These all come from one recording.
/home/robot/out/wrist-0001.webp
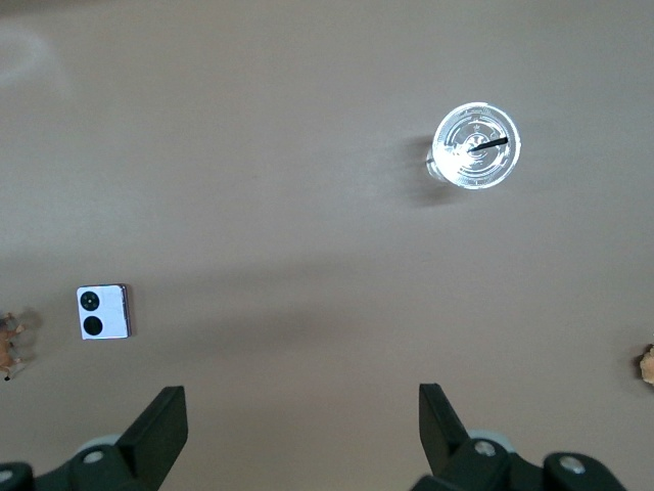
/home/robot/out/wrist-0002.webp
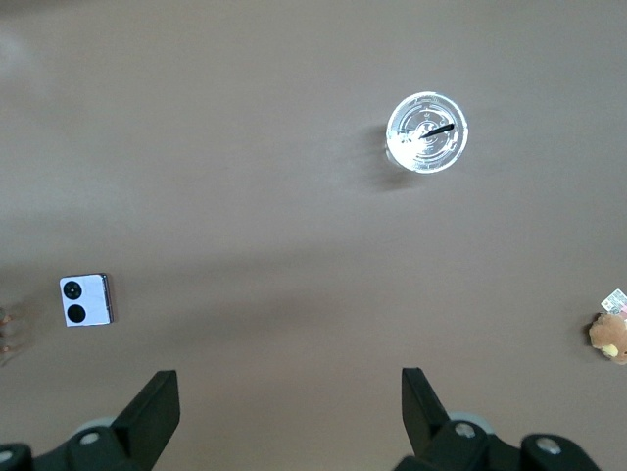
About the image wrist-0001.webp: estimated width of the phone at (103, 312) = 80 mm
